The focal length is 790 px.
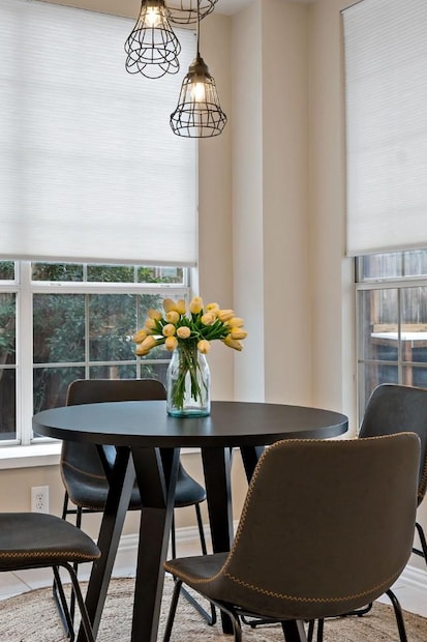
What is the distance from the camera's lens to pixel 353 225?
12.9 ft

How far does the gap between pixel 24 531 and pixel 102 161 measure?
2.15 m

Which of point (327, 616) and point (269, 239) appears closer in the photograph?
point (327, 616)

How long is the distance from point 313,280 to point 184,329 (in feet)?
5.91

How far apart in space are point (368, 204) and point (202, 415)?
1703 millimetres

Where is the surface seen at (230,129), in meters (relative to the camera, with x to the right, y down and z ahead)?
(0.09, -1.04, 4.30)

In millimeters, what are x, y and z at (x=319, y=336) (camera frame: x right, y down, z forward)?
(551, 77, 4129)

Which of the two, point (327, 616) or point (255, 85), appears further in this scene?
point (255, 85)

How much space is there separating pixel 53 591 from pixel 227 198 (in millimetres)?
2228

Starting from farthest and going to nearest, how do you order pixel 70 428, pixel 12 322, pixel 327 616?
pixel 12 322 → pixel 70 428 → pixel 327 616

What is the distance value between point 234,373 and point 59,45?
6.30 ft

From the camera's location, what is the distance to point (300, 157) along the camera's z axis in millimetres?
4179

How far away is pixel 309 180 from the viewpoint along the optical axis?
4.20 metres

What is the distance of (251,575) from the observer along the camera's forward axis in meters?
1.79

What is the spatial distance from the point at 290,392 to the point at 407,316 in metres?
0.75

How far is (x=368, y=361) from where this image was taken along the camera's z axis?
3948 mm

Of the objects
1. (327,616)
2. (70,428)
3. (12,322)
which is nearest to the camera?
(327,616)

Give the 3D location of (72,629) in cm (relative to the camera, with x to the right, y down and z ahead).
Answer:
(-49, 106, 273)

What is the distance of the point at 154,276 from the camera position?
421 centimetres

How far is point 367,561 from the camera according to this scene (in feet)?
5.99

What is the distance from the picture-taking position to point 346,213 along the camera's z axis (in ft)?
13.0

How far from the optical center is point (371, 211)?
381 cm

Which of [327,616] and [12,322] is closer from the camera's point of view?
[327,616]
